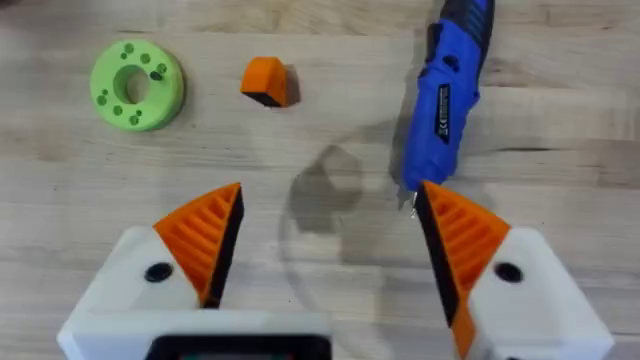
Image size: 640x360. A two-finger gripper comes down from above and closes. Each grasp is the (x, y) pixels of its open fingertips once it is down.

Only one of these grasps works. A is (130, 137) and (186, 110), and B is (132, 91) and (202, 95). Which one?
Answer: B

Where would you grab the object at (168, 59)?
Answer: [[141, 86], [155, 34]]

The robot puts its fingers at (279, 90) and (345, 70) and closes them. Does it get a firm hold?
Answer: No

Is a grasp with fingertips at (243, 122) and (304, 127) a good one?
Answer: No

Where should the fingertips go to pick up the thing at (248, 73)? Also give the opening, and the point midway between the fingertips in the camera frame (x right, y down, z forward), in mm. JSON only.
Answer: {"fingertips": [[236, 77], [287, 76]], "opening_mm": 43, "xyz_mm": [-52, -81, 305]}

